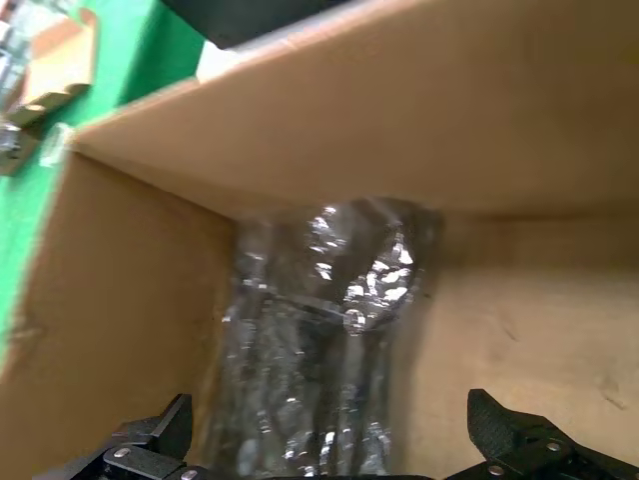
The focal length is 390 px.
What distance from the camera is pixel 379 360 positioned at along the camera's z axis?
243 mm

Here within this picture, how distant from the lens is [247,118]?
16.9 cm

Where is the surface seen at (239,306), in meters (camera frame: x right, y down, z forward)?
(-0.062, 0.054, 0.311)

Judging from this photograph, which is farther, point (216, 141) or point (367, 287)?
point (367, 287)

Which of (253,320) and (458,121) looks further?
(253,320)

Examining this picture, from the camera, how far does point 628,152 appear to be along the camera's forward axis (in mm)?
151

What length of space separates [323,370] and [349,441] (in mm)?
44

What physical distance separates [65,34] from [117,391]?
100.7cm

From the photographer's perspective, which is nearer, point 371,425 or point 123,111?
point 123,111

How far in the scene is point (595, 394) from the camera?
18.2cm

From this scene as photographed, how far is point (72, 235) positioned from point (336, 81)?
7.12 inches

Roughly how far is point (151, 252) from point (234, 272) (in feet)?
0.248

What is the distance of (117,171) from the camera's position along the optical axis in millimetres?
247

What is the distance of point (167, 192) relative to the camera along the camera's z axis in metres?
0.275

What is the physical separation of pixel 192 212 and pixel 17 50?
6.559 meters

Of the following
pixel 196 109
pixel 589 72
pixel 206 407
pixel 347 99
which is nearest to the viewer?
pixel 589 72

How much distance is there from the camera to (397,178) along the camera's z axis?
0.674 feet

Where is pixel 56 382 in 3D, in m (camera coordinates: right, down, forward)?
(-0.146, 0.081, 0.218)

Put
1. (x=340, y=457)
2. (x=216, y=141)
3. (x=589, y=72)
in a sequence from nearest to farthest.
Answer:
(x=589, y=72) → (x=216, y=141) → (x=340, y=457)

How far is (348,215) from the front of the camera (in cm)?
26.0

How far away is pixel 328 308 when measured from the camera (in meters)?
0.265

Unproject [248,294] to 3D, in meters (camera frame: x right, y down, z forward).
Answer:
(-0.054, 0.044, 0.310)

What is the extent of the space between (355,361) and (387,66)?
180 millimetres
